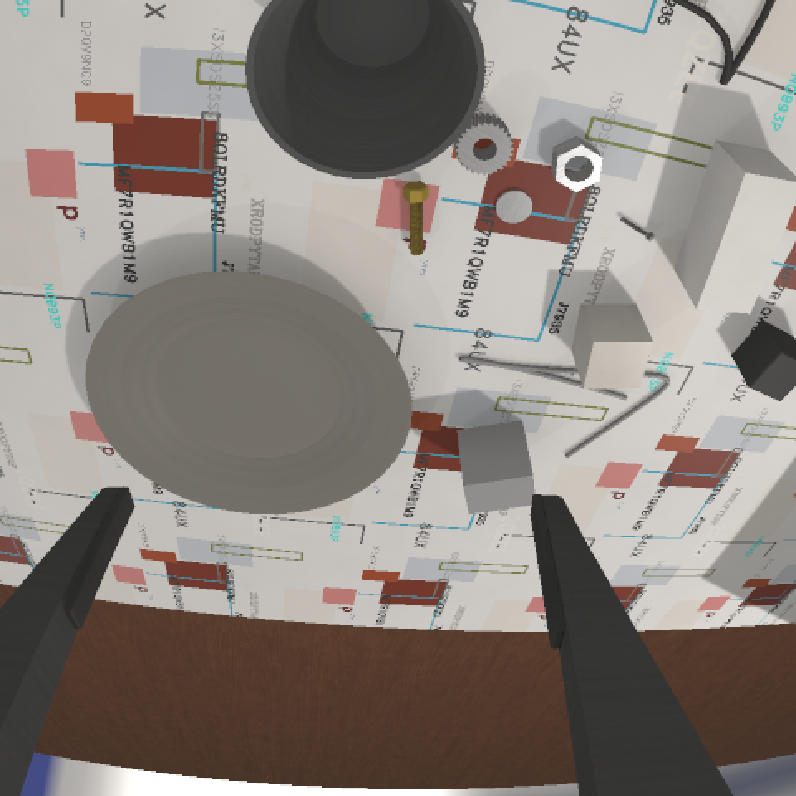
### Looking at the image, how far left or right of the fingertips is the nut? Answer in centimetres.
10 right

### Is the gear located on the left relative to the gripper in this image? Yes or no?
No.

### In the photo, does the coin appear to the left of the hand? Yes or no?
No.

### Would you say the block at 735,228 is less than 20 cm from the gripper's fingertips? Yes or no?
No.

### How far to go forward till I'm level with the nut? Answer in centimetres.
30

